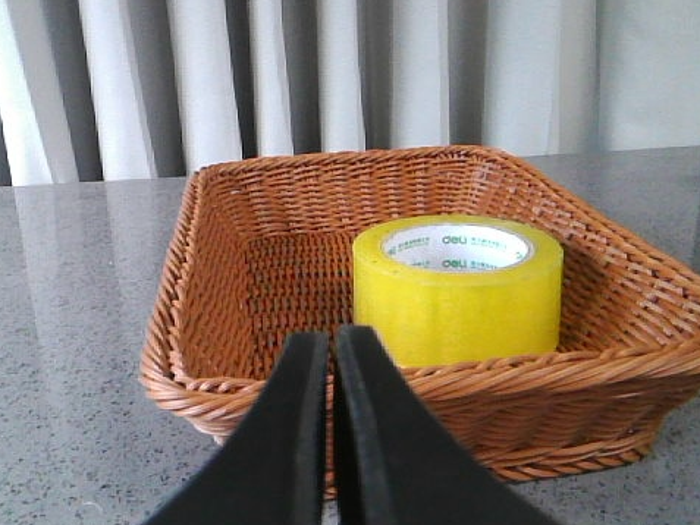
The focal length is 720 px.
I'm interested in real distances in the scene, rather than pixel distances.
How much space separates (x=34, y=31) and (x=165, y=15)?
0.13m

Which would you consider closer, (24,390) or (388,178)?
(24,390)

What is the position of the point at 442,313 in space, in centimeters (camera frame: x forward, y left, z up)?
(34.3, -4.3, -2.4)

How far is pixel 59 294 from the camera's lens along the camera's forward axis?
1.609 ft

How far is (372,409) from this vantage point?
0.287 ft

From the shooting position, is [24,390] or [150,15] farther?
[150,15]

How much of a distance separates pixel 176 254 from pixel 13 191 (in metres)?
0.43

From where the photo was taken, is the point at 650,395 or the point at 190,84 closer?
the point at 650,395

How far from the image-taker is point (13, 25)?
67.3cm

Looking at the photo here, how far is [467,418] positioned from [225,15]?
0.56 m

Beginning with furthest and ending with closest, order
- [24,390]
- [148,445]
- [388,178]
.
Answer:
[388,178], [24,390], [148,445]

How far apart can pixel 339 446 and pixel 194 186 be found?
0.41m

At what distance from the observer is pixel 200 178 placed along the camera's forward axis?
1.672 feet

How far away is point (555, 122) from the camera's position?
0.78 m

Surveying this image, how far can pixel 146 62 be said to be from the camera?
723mm

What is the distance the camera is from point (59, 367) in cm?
40.1

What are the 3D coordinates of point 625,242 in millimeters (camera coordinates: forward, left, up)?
(375, -142, 11)

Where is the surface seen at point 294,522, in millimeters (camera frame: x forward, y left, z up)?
(68, 5, -24)

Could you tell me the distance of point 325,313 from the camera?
0.43m

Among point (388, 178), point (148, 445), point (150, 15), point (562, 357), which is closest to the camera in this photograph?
point (562, 357)

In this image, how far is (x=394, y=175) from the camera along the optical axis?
55.7cm

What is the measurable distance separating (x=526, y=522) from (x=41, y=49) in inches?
29.39

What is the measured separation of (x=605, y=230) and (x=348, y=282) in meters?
0.16
